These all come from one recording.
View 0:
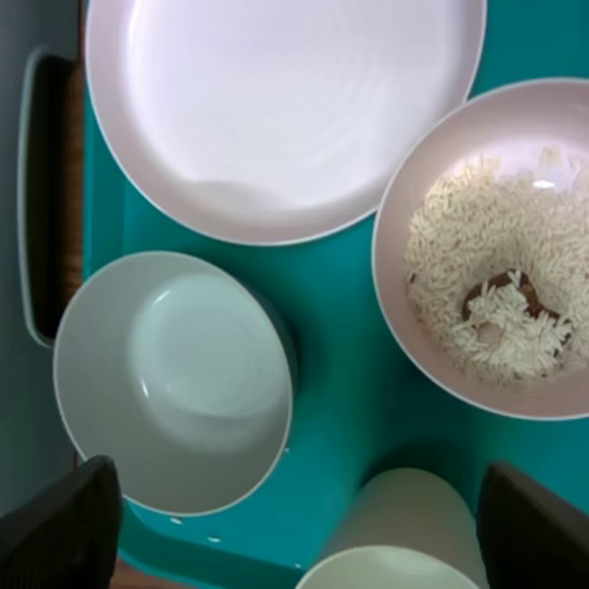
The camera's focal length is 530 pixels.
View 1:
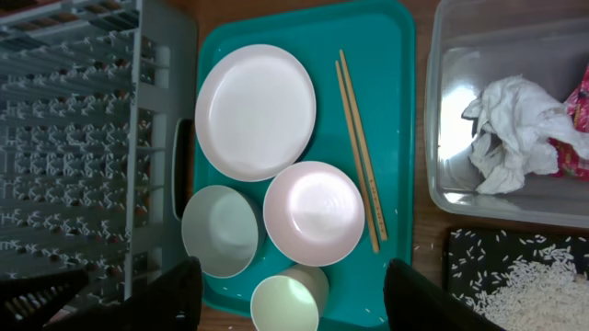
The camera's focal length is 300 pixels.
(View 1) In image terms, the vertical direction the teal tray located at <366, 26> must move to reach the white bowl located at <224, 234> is down.
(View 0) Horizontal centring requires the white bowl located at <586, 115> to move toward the left.
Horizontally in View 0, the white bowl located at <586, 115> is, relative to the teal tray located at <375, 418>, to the right.
